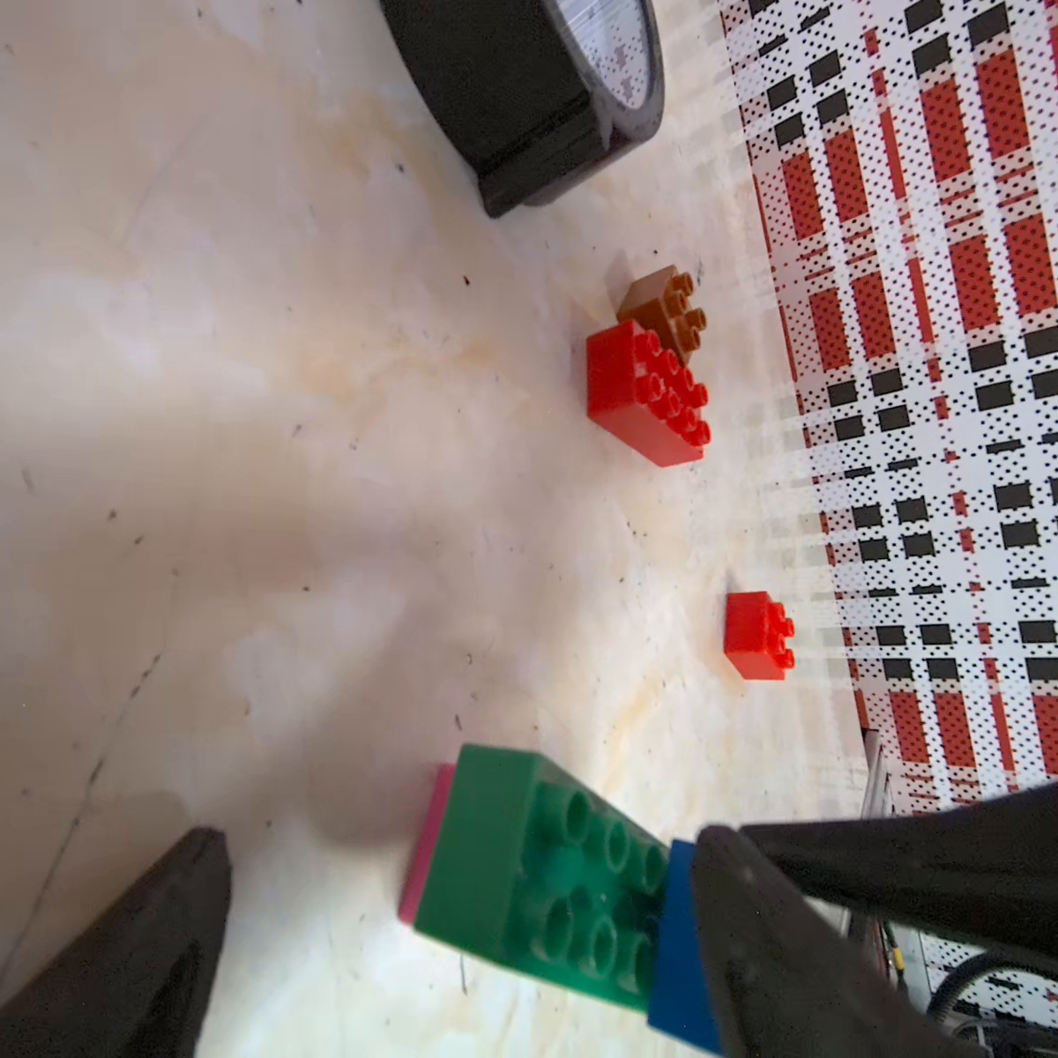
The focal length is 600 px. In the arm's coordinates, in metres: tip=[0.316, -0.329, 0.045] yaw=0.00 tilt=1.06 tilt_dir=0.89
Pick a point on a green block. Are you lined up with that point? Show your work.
Green block: at (526, 871)
Where the gripper would land if lowered straight down: (328, 832)
Error right in the picture ≈ 0.013 m
Error up in the picture ≈ -0.003 m
Picture right, in the arm's axes = (cos(yaw), sin(yaw)) = (cos(0.00), sin(0.00)) = (1.000, 0.000)
Picture up, in the arm's axes = (-sin(yaw), cos(yaw)) = (0.000, 1.000)
Move = error right · picture right + error up · picture up = 0.013 · (1.000, 0.000) + (-0.003) · (0.000, 1.000) = (0.013, -0.003) m
Goal = tip + move = (0.316, -0.329) + (0.013, -0.003) = (0.329, -0.332) m
Length of the move = √(0.013² + (-0.003)²) = 0.013 m
Lined up (within 0.02 m)? 0.013 < 0.02, so yes
